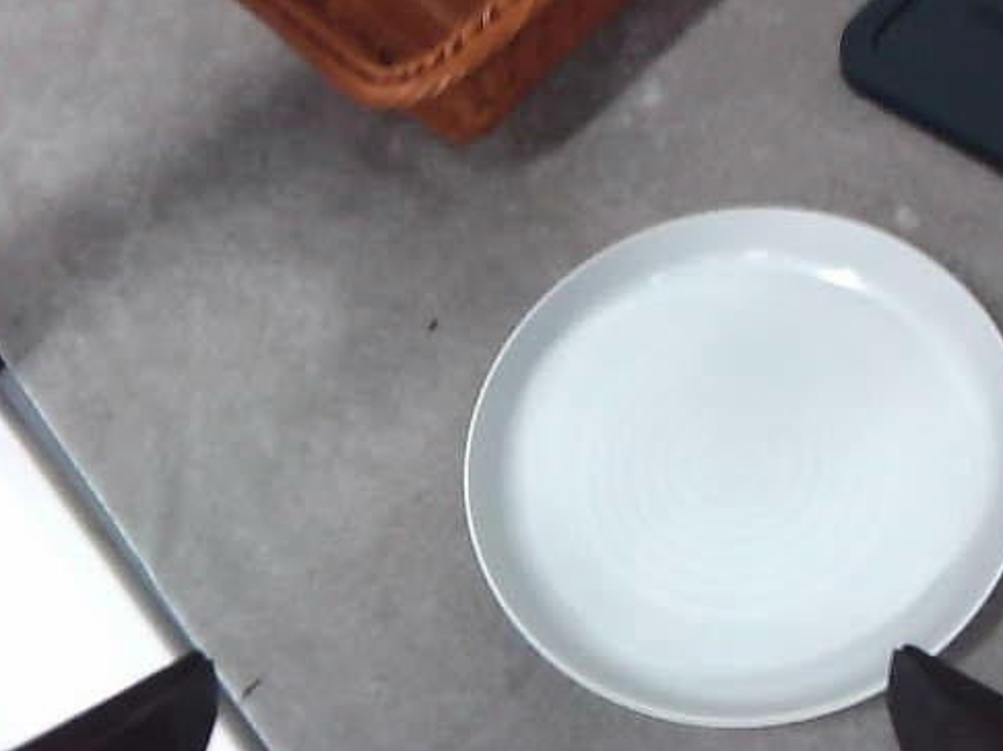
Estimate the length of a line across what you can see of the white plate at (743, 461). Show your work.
Real span ≈ 18.6 cm
Edge pixels: (516, 626), (981, 305)
Span in pixels = √((981 − 516)² + (626 − 305)²) = 565 px
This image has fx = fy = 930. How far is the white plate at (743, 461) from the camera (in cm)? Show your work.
Depth = focal length × real span / span in pixels = 930 × 18.6 / 565 = 30.6 cm
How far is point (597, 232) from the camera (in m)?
0.39
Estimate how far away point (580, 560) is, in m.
0.33
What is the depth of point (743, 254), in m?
0.35
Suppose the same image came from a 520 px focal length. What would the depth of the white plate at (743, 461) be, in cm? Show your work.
Depth = focal length × real span / span in pixels = 520 × 18.6 / 565 = 17.1 cm
